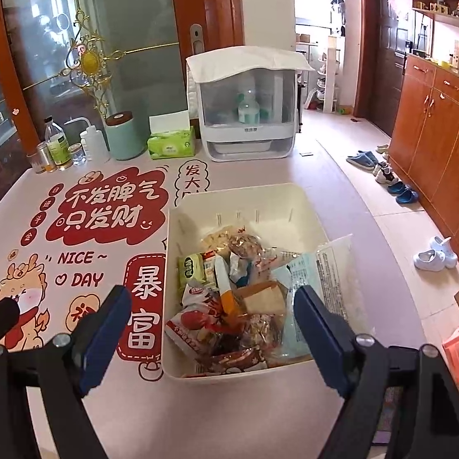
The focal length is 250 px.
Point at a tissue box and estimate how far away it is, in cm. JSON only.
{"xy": [178, 143], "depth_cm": 69.0}
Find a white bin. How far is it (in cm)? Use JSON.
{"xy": [279, 212], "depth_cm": 48.8}
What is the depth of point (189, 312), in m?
0.304
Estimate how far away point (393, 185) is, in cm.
160.8
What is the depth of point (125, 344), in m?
0.344
